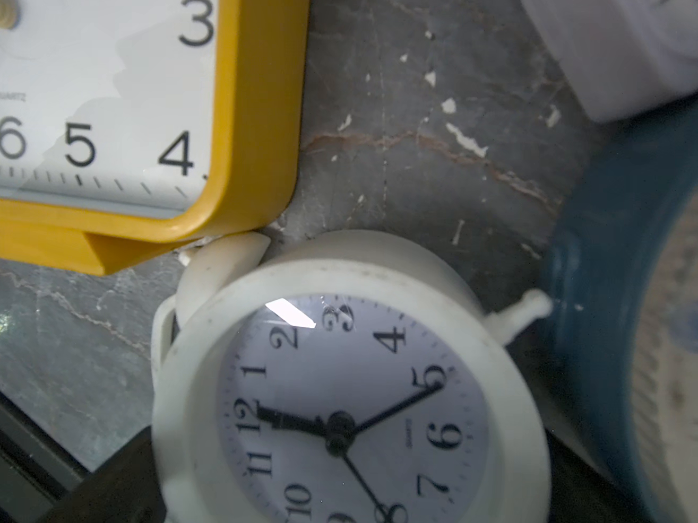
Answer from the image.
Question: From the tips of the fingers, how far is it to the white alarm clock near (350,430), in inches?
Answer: 0.6 in

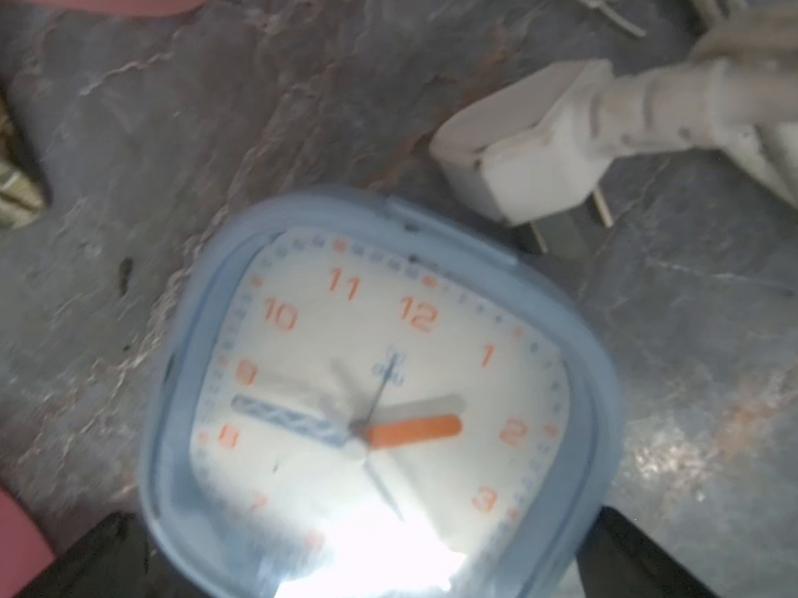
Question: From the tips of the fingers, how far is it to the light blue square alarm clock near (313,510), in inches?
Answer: 0.5 in

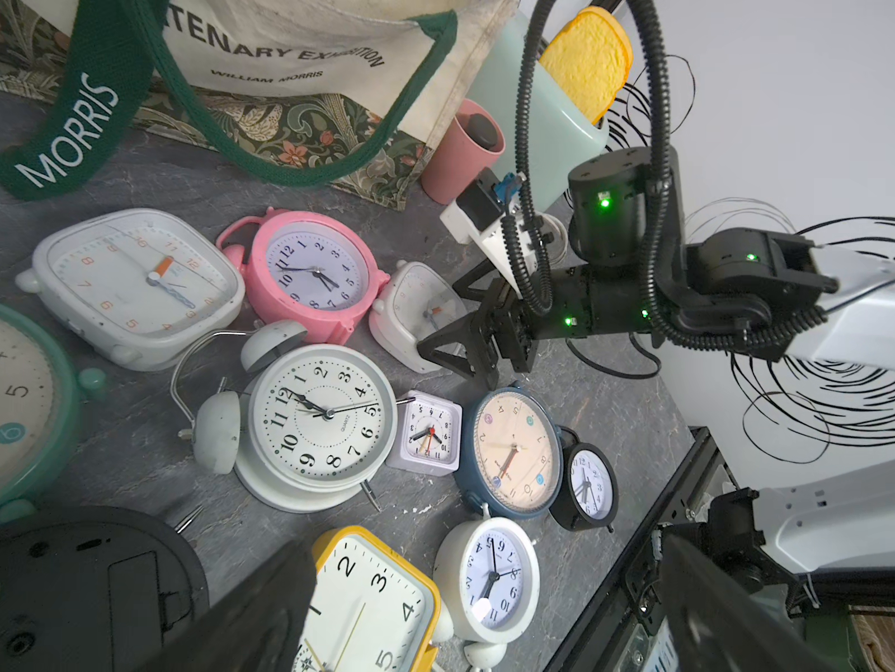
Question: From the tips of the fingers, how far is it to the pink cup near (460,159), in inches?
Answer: 17.1 in

